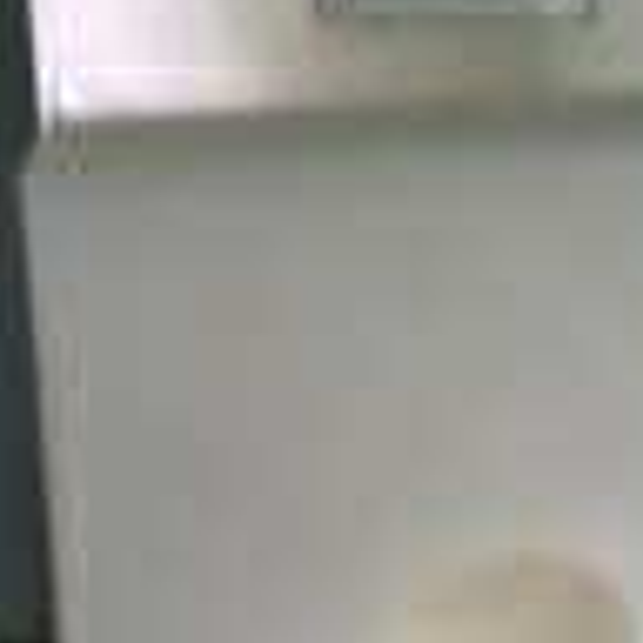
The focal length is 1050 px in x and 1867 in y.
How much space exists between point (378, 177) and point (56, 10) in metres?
0.045

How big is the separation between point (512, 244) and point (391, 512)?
13 mm

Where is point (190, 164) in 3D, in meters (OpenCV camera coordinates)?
(-0.008, -0.005, 0.065)

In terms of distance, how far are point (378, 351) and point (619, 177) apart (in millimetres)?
16

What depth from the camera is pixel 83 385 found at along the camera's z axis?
0.221 feet

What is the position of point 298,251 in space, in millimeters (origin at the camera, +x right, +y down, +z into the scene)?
(-1, -2, 65)

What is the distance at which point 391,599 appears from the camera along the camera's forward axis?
0.070 metres

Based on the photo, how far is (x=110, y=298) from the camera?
6.6 cm

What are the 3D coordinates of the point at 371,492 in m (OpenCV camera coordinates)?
(0.003, 0.006, 0.068)

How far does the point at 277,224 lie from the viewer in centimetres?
6.5

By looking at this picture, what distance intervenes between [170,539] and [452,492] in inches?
0.71

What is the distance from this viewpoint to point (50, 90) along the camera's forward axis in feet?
0.377

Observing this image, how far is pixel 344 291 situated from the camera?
6.5cm

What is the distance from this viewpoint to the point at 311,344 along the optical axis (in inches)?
2.60

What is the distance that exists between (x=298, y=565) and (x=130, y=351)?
0.043 feet

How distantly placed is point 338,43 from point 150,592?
0.033 meters

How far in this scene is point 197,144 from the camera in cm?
6.5

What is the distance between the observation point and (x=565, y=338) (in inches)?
2.58
